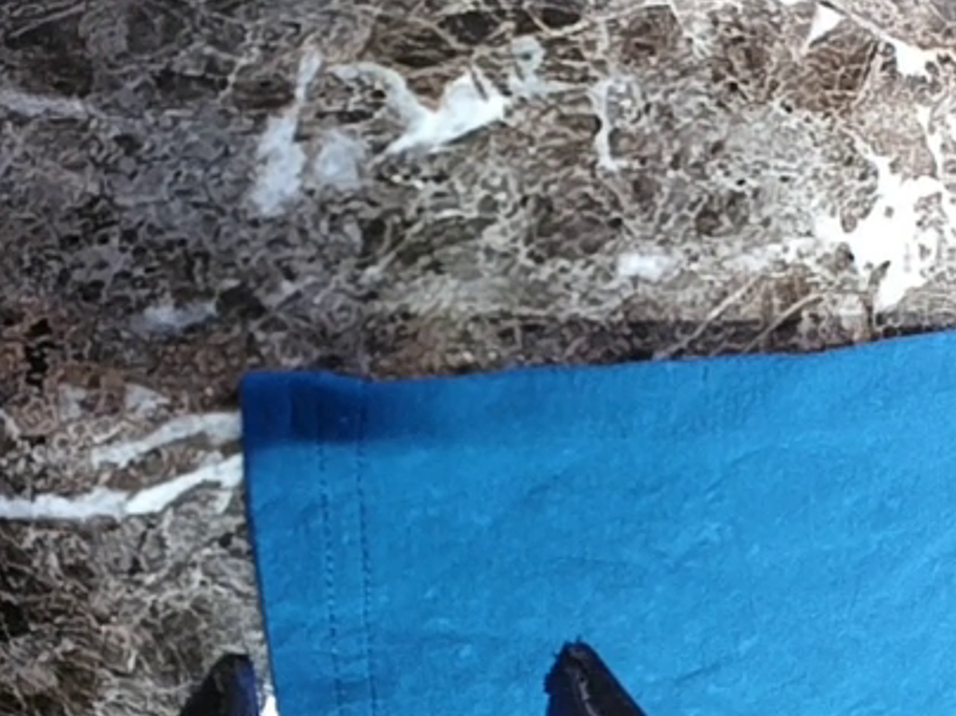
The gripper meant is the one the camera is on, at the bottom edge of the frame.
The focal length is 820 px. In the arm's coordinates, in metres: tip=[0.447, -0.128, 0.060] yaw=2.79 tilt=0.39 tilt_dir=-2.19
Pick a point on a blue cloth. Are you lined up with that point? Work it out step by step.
Blue cloth: pixel (869, 572)
Spot straight below the gripper: (380, 561)
Offset right in the image ≈ 0.103 m
Offset up in the image ≈ -0.017 m
Image right, in the arm's axes = (cos(yaw), sin(yaw)) = (cos(2.79), sin(2.79)) = (-0.939, 0.344)
Image up, in the arm's axes = (-sin(yaw), cos(yaw)) = (-0.344, -0.939)
Move = offset right × image right + offset up × image up = 0.103 × (-0.939, 0.344) + (-0.017) × (-0.344, -0.939) = (-0.091, 0.051) m
Target = tip + move = (0.447, -0.128) + (-0.091, 0.051) = (0.356, -0.077) m
Distance to move = √((-0.091)² + 0.051²) = 0.104 m
Lined up (within 0.02 m)? 0.104 ≥ 0.02, so no
